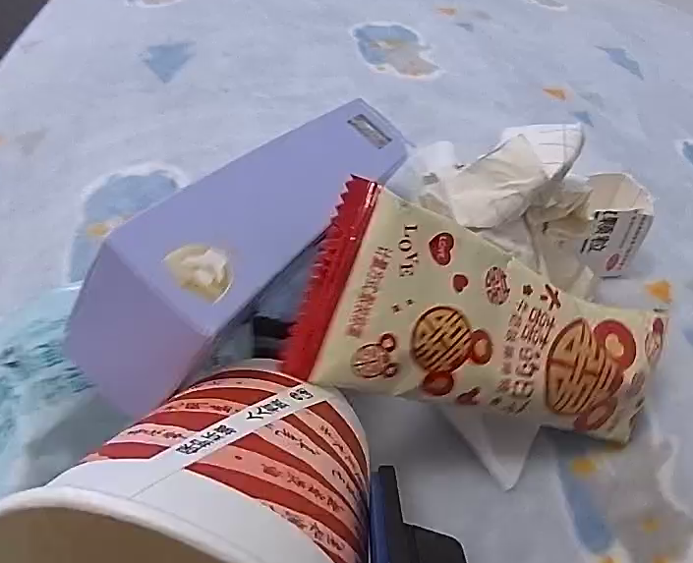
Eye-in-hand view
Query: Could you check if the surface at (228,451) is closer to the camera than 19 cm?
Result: Yes
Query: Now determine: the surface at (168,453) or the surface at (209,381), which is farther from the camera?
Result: Ranking the surface at (168,453) and the surface at (209,381) by depth, the farther comes out as the surface at (209,381).
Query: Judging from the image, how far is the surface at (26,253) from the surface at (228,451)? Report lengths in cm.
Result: A string stretched from the surface at (26,253) to the surface at (228,451) would measure 17.7 cm.
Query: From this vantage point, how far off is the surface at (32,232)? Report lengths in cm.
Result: The camera depth at the surface at (32,232) is 23.3 cm.
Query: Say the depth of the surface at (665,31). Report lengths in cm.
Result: The picture puts the surface at (665,31) at a depth of 51.1 cm.
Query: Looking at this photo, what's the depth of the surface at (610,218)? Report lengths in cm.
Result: The surface at (610,218) lies at roughly 22.4 cm from the camera.
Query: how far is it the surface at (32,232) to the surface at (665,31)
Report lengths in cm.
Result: A string stretched from the surface at (32,232) to the surface at (665,31) would measure 58.1 cm.
